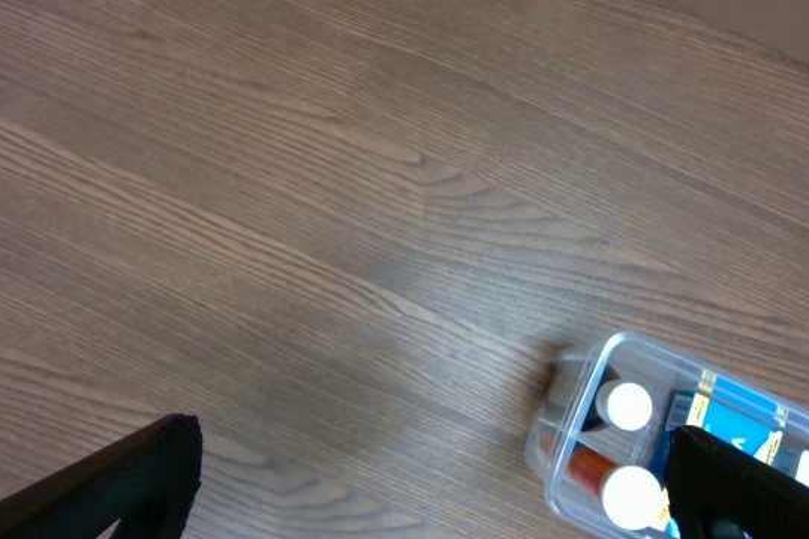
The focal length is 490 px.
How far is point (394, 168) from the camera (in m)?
0.430
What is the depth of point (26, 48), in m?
0.411
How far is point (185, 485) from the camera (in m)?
0.090
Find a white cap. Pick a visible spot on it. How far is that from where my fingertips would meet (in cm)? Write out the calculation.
Where the fingertips would meet: pixel (427, 443), depth ≈ 9.5 cm
White cap: pixel (625, 403), depth ≈ 30.6 cm
Ahead = object depth − fingertip depth = 30.6 − 9.5 = 21.1 cm
Right of the fingertips ≈ 12.3 cm
Down from the fingertips ≈ 5.0 cm
Straight-line distance = √(ahead² + right² + down²) = √(21.1² + 12.3² + 5.0²) = 24.9 cm
